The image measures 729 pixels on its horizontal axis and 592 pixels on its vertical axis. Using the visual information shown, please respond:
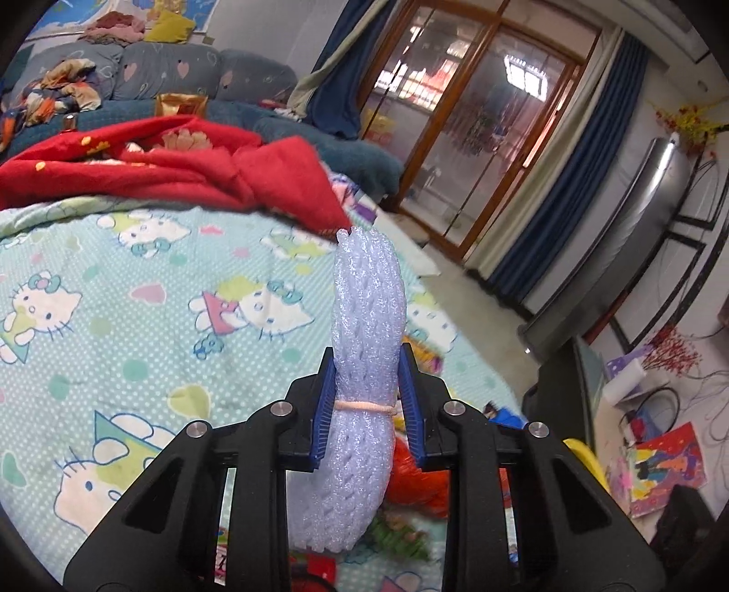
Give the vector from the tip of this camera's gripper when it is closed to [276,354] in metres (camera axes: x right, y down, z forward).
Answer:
(-0.074, 0.020, 0.095)

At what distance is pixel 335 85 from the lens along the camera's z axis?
6.381 ft

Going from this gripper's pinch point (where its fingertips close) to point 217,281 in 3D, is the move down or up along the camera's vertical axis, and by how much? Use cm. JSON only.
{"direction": "up", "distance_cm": 4.4}

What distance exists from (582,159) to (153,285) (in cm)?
216.4

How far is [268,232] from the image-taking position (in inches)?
14.29

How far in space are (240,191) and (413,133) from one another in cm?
229.7

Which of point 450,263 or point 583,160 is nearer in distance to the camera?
point 583,160

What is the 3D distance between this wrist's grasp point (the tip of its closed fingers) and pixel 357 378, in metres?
0.03

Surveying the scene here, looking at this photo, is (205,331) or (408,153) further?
(408,153)

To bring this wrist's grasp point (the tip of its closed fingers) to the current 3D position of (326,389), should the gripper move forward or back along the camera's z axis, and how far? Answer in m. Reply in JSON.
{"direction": "back", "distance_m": 0.043}

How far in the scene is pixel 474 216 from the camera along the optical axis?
7.134 feet

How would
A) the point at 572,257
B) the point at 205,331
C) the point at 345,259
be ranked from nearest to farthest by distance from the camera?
the point at 345,259, the point at 205,331, the point at 572,257

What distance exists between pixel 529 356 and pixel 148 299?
1953 millimetres

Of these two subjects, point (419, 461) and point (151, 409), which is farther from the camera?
point (151, 409)

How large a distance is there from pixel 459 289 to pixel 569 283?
778 mm

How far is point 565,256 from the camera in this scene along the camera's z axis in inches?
66.14

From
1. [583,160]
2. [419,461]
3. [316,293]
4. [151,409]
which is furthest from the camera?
[583,160]

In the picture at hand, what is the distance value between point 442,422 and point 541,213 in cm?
197.6

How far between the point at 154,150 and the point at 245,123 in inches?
69.38

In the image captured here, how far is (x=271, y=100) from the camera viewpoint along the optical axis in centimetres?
211.7

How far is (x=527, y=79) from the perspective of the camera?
1.53 metres

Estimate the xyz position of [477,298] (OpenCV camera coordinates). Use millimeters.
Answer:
(810, 56, 1901)

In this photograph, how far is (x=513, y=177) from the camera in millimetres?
1857

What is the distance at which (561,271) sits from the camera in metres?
1.73

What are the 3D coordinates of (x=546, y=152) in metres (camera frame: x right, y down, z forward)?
(1.225, -0.924, 1.420)

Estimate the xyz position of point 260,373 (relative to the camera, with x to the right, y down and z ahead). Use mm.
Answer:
(-82, 65, 204)

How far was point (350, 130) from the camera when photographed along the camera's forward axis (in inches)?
80.55
